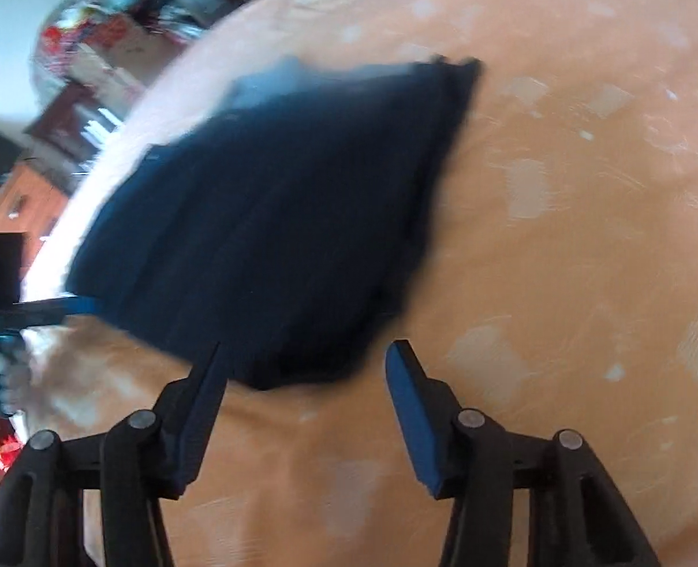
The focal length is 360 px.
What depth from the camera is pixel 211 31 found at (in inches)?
41.46

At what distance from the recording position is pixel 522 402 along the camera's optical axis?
109 mm

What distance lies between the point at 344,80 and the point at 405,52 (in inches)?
2.35

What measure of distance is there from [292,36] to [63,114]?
75.39 inches

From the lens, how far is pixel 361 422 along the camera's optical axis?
13.8 centimetres

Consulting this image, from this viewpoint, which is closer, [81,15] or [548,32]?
[548,32]

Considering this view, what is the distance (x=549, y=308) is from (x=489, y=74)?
0.168 meters

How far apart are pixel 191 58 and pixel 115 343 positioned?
104.1cm

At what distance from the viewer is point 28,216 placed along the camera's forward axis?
1.102 meters

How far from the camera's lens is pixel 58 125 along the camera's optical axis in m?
1.407

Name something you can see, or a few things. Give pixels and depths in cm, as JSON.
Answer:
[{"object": "patterned orange sheet", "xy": [568, 243], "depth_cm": 12.5}]

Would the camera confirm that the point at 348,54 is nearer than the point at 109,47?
Yes

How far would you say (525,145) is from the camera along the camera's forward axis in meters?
0.160

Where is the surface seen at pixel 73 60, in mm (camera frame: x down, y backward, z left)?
(-1266, -1279, 1510)

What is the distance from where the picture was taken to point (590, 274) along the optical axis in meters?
0.115

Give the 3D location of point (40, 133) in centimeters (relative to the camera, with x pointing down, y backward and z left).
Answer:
(-84.6, -132.8, 170.9)

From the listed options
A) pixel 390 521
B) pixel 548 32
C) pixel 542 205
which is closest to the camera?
pixel 390 521

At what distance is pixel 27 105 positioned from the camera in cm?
127.3
